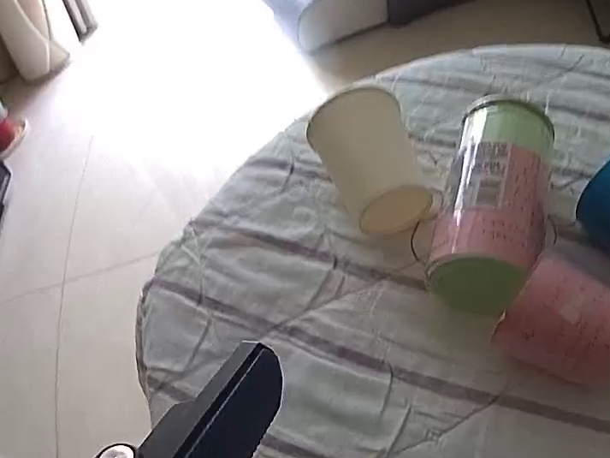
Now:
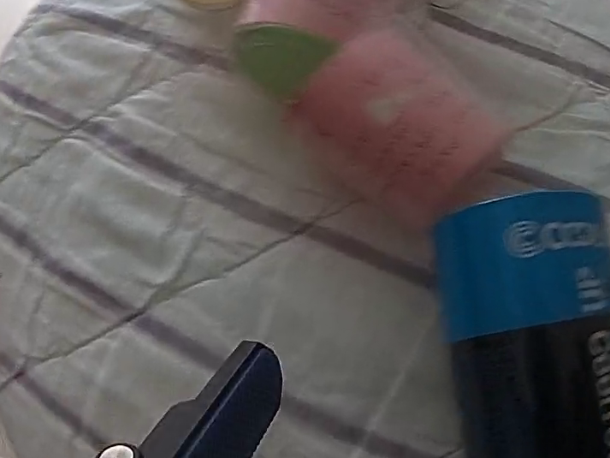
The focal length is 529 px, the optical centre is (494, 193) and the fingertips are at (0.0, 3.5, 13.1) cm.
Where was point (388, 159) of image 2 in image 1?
[578, 346]
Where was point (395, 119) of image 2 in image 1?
[578, 318]
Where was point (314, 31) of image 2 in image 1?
[508, 261]
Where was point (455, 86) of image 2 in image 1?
[602, 287]
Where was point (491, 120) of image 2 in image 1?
out of view
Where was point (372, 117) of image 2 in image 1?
[564, 319]
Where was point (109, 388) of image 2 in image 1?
out of view
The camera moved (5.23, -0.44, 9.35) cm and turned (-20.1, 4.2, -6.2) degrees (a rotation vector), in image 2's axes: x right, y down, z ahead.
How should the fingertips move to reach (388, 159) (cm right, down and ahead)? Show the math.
Match in image 1: (578, 346)
Lens distortion: small
Corrected for the turn = (578, 346) rotated by (20.1, -4.2, 6.2) degrees = (529, 162)
Disparity in x = 529 - 388 = 141 px
Pixels from centre = 529 - 494 = 35 px
Depth = (focal length · move right - pixels from centre · move ahead) / disparity = (529 · 5.23 - 35 · 9.35) / 141 = (2766.67 - 327.25) / 141 = 2439.42 / 141 = 17.3 cm
Right of the camera = (x - centre x) · depth / focal length = (388 - 494) · 17.3 / 529 = -3.5 cm
Down from the camera = (y - centre y) · depth / focal length = (159 - 193) · 17.3 / 529 = -1.1 cm
From the fingertips = (right, down, depth) - fingertips = (-3.5, -1.1, 17.3) - (0.0, 3.5, 13.1) = (-3.5, -4.6, 4.2) cm
Would closing now pinch that exact spot? no
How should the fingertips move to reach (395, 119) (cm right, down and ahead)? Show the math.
Match in image 1: (578, 318)
Lens distortion: small
Corrected for the turn = (578, 318) rotated by (20.1, -4.2, 6.2) degrees = (533, 136)
Disparity in x = 533 - 395 = 138 px
Pixels from centre = 533 - 494 = 39 px
Depth = (focal length · move right - pixels from centre · move ahead) / disparity = (529 · 5.23 - 39 · 9.35) / 138 = (2766.67 - 364.65) / 138 = 2402.02 / 138 = 17.4 cm
Right of the camera = (x - centre x) · depth / focal length = (395 - 494) · 17.4 / 529 = -3.3 cm
Down from the camera = (y - centre y) · depth / focal length = (119 - 193) · 17.4 / 529 = -2.4 cm
From the fingertips = (right, down, depth) - fingertips = (-3.3, -2.4, 17.4) - (0.0, 3.5, 13.1) = (-3.3, -5.9, 4.3) cm
Would closing now pinch that exact spot? no
